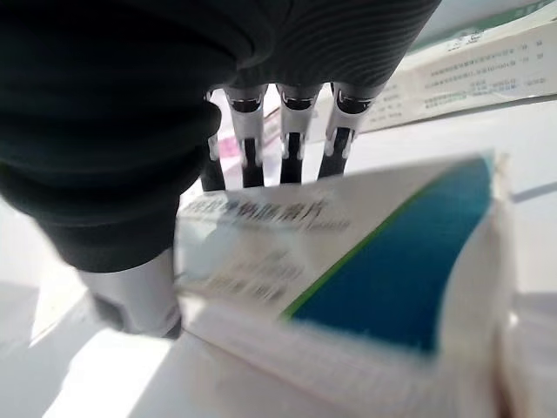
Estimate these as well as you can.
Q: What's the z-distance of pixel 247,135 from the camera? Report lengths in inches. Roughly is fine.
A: 5
